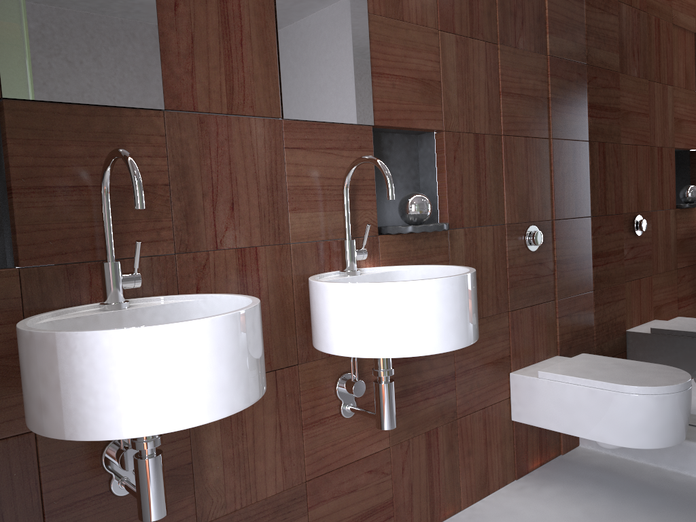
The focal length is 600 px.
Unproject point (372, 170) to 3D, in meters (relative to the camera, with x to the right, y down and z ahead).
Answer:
(0.07, -0.26, 1.74)

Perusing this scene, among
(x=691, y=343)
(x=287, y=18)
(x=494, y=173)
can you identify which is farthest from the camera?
(x=691, y=343)

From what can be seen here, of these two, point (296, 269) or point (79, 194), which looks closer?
point (79, 194)

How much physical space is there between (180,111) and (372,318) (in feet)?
2.08

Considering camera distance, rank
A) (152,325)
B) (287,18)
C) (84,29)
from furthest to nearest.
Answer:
(287,18) → (84,29) → (152,325)

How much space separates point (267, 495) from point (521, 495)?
1.04m

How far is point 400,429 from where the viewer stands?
184cm

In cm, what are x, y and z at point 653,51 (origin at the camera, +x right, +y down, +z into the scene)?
(117, -81, 232)

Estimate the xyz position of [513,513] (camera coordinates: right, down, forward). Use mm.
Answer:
(550, 839, 2003)

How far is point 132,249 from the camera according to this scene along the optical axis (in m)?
1.29

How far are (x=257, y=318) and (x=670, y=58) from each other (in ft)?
6.62

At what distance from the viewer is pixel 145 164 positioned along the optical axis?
1304mm

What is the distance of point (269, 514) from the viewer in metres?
1.53

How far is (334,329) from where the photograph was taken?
53.9 inches

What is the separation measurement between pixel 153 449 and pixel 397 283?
1.93ft

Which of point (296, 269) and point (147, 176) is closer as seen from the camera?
point (147, 176)

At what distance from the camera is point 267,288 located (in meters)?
1.51

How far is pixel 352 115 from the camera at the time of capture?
5.51 ft

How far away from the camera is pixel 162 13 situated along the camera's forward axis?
52.0 inches

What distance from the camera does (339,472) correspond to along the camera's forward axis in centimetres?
168

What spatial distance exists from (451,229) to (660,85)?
1.07 m

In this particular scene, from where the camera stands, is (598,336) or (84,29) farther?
(598,336)

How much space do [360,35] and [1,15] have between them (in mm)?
911
